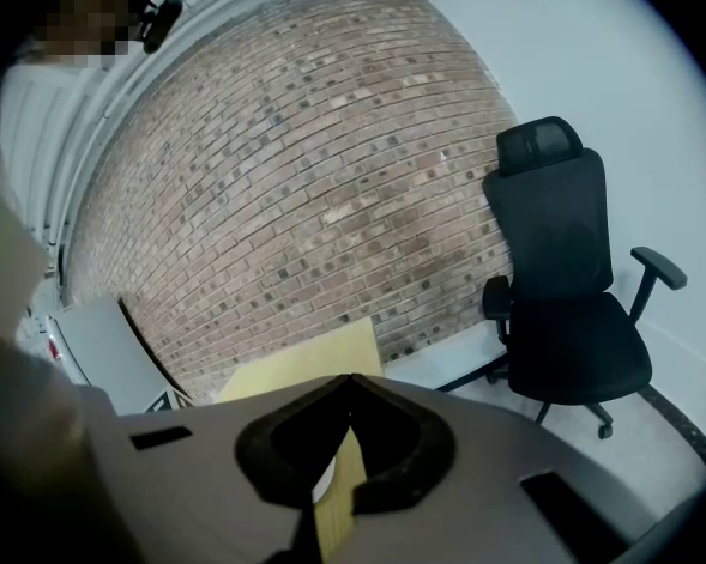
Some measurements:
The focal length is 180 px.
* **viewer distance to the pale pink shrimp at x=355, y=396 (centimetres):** Pale pink shrimp not visible
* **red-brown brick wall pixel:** x=287, y=177
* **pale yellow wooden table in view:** 1
